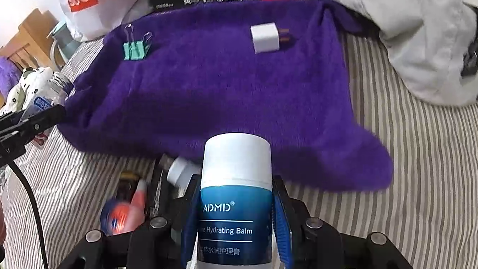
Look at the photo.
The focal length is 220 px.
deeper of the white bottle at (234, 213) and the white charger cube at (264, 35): white charger cube
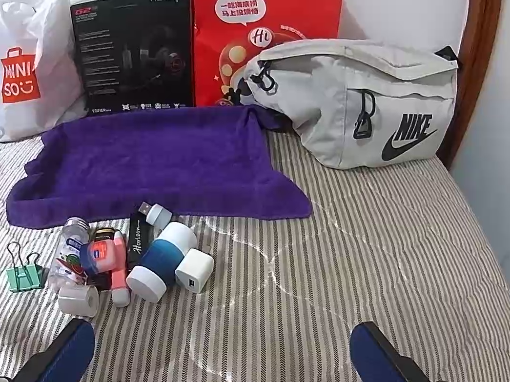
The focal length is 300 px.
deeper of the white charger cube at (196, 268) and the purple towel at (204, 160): purple towel
